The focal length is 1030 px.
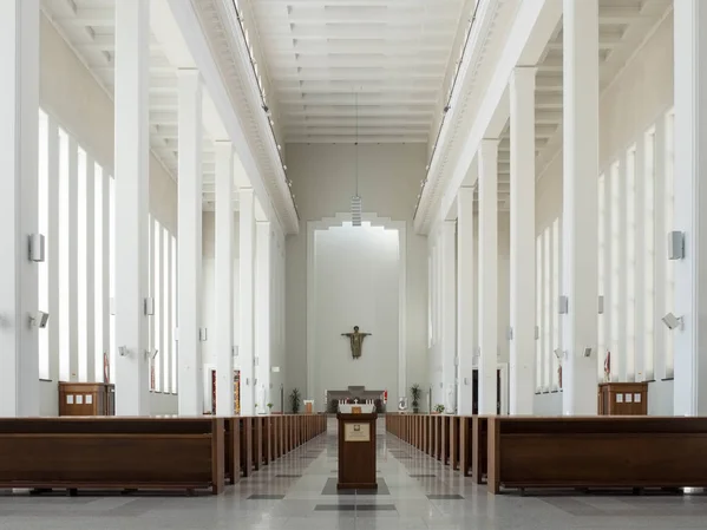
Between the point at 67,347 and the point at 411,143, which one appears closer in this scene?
the point at 67,347

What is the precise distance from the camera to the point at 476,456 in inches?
426

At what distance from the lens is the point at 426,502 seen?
28.0 ft

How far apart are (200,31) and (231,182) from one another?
5.39 metres

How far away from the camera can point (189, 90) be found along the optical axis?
646 inches

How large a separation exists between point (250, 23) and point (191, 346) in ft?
33.1

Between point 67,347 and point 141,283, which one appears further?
point 67,347

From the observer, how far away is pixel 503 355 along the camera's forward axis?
116 ft

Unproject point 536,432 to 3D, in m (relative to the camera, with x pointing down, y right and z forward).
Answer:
(1.52, 1.65, 9.27)

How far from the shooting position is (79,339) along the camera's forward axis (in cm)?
2174

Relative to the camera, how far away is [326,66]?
91.6 ft

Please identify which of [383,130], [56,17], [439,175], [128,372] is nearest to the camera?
[128,372]

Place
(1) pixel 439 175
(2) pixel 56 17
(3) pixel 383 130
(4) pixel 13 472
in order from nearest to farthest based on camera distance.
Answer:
(4) pixel 13 472 → (2) pixel 56 17 → (1) pixel 439 175 → (3) pixel 383 130

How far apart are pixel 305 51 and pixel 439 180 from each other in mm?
5237

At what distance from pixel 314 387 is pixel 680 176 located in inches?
1145

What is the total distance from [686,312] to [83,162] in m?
15.3

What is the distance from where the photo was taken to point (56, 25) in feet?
63.4

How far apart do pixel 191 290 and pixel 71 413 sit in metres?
4.76

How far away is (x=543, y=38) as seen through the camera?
1525cm

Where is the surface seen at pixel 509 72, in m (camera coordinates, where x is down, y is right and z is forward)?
(-3.17, 2.57, 16.92)

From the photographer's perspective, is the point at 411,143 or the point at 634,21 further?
the point at 411,143

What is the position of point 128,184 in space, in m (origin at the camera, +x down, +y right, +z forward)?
(-0.96, -2.69, 12.25)

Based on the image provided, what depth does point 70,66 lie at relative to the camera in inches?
804
